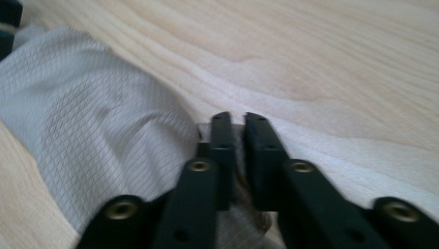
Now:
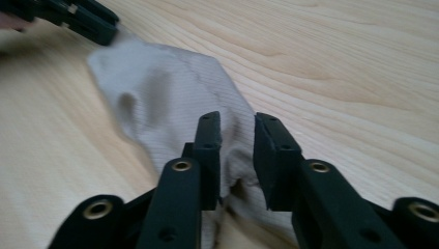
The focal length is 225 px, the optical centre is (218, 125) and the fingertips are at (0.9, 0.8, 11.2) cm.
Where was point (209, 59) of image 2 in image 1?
[148, 75]
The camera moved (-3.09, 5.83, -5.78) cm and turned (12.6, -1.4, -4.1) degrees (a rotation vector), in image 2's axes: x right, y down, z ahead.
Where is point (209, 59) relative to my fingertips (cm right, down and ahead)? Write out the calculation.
In image 1: (148, 75)
Lens distortion: small
With the camera's turn undone = (148, 75) rotated by (-12.6, 1.4, 4.1) degrees = (158, 121)
Parallax in y = 121 − 59 = 62 px
Pixels from centre = 121 − 125 = -4 px
Depth = (focal length × move down − pixels from centre × move ahead) / parallax = (225 × 5.83 − (-4) × (-5.78)) / 62 = (1311.75 − 23.12) / 62 = 1288.63 / 62 = 20.8 cm
Right of the camera = (x − centre x) × depth / focal length = (209 − 218) × 20.8 / 225 = -0.8 cm
Down from the camera = (y − centre y) × depth / focal length = (59 − 125) × 20.8 / 225 = -6.1 cm
From the fingertips = (right, down, depth) − fingertips = (-0.8, -6.1, 20.8) − (0.9, 0.8, 11.2) = (-1.7, -6.9, 9.6) cm
Would the fingertips close on that exact spot? no
